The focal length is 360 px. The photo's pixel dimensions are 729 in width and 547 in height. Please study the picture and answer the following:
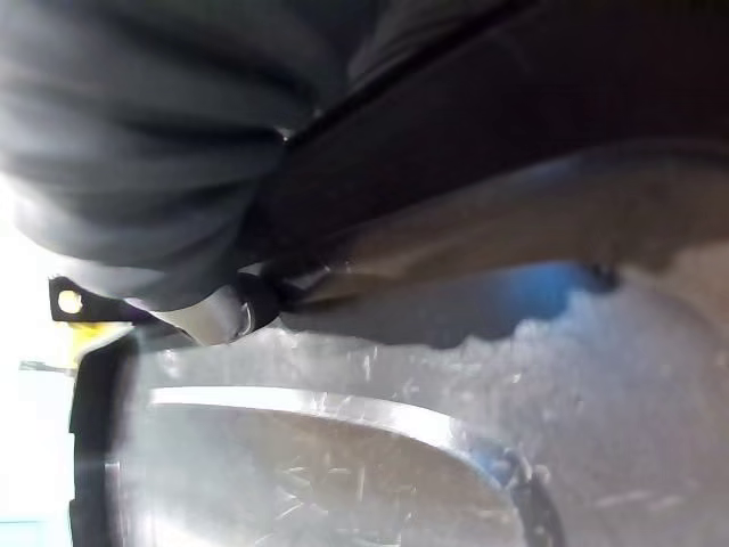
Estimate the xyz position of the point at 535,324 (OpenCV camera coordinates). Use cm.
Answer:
(4.3, 0.8, 8.3)

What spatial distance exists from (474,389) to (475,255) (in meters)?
0.034

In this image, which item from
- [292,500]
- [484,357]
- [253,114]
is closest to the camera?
[253,114]

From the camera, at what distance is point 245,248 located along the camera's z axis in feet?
0.374

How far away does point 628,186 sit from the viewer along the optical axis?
7.1cm

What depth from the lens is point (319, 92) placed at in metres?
0.064

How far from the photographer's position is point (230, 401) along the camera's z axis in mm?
142

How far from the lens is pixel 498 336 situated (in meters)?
0.088

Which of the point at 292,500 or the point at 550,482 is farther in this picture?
the point at 292,500

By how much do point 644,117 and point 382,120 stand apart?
51 mm

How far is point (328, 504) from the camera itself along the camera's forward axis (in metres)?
0.114

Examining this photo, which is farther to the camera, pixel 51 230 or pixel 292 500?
pixel 292 500

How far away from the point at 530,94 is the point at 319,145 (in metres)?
0.049

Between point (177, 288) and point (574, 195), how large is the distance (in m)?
0.090

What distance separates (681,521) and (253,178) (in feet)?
0.356

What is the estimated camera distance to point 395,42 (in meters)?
0.071

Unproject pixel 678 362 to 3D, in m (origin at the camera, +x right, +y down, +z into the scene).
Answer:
(0.063, 0.014, 0.069)

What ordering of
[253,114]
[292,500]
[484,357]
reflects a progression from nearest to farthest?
[253,114]
[484,357]
[292,500]

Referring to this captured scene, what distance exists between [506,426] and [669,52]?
8.0 centimetres

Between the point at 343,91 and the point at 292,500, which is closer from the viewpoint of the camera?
the point at 343,91

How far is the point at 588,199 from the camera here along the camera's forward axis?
0.075 m

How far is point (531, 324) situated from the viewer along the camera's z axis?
3.28 inches

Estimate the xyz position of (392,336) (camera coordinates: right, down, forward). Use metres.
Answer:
(0.013, 0.013, 0.103)
